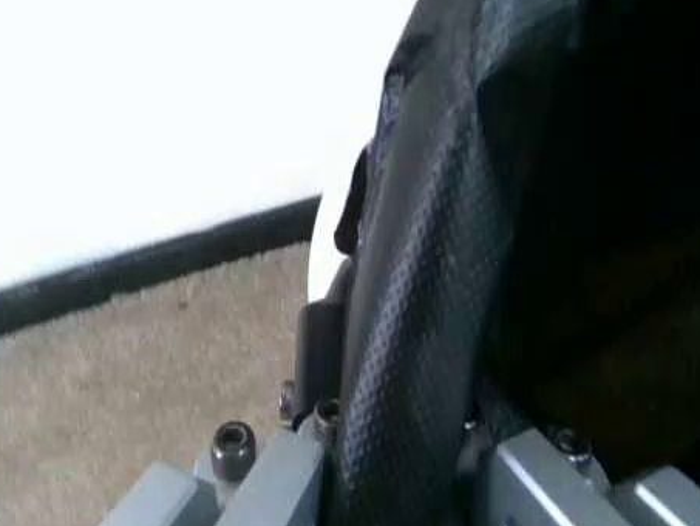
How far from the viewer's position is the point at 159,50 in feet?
1.369

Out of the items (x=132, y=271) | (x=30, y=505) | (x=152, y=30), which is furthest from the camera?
(x=132, y=271)

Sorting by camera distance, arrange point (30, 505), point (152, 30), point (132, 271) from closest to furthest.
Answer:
point (152, 30)
point (30, 505)
point (132, 271)

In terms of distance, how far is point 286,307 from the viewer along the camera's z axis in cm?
59.7

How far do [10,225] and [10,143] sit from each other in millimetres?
79

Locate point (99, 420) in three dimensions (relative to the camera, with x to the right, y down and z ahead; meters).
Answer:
(-0.268, 0.126, 0.514)

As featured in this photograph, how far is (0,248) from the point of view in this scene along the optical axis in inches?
18.71

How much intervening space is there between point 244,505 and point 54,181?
1.539 feet

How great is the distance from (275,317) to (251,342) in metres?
0.038

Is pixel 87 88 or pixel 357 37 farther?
pixel 357 37

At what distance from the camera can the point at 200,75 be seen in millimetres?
447

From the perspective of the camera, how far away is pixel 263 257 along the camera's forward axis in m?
0.623

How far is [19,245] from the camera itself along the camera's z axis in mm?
483

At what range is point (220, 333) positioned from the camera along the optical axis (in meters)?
0.573

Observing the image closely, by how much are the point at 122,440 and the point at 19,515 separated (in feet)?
0.352

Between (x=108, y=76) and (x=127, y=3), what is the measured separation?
54 millimetres

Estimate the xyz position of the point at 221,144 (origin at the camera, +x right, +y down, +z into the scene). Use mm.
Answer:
(-131, -90, 504)

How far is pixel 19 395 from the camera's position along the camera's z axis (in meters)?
0.515

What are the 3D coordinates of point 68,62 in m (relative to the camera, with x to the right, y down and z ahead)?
(-0.227, -0.121, 0.393)

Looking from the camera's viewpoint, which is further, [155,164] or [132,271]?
[132,271]

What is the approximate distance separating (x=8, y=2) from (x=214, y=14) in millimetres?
149

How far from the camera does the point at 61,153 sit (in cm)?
44.0

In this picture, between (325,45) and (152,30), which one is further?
(325,45)
